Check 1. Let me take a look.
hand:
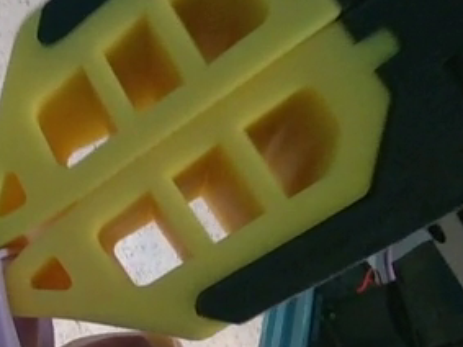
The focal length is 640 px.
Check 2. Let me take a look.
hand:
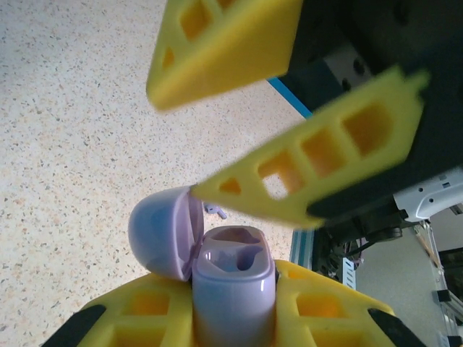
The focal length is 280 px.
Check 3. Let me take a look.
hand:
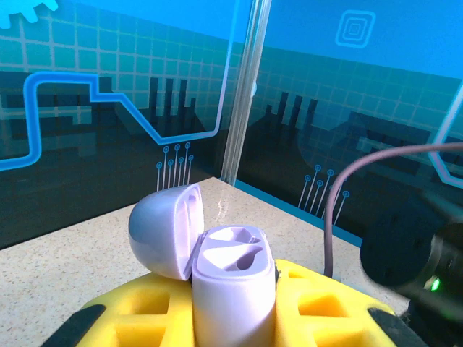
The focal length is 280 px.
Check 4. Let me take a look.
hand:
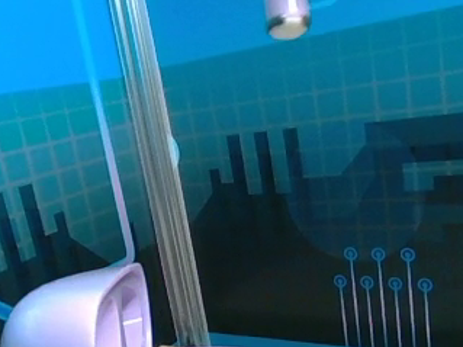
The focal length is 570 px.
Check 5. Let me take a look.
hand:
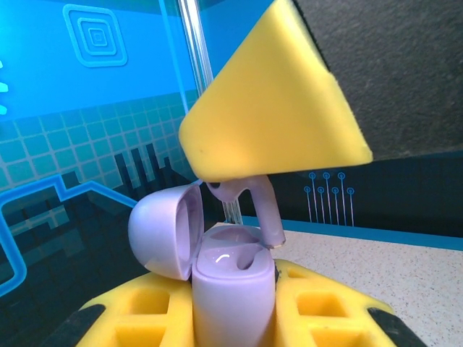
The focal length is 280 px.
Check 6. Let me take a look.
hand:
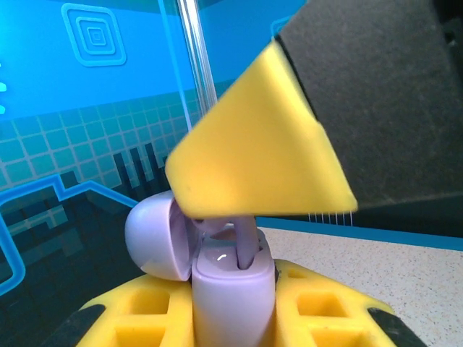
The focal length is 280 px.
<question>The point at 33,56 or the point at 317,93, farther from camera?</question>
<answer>The point at 33,56.</answer>
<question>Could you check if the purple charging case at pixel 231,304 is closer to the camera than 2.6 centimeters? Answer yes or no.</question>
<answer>No.</answer>
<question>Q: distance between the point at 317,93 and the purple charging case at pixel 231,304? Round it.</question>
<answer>5 centimeters.</answer>
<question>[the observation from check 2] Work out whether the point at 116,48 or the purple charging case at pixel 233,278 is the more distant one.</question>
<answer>The point at 116,48.</answer>
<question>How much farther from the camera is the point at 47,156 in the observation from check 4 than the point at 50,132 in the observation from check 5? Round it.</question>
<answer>19 centimeters.</answer>
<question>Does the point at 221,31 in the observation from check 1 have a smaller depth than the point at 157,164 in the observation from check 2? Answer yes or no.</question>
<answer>Yes.</answer>
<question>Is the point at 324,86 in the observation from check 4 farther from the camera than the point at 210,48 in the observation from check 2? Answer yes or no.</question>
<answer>Yes.</answer>
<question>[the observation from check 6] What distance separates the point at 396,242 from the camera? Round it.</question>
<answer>61 centimeters.</answer>
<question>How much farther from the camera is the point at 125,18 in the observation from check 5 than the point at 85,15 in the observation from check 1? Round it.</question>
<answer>54 centimeters.</answer>
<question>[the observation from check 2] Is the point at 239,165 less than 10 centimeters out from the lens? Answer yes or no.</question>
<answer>Yes.</answer>
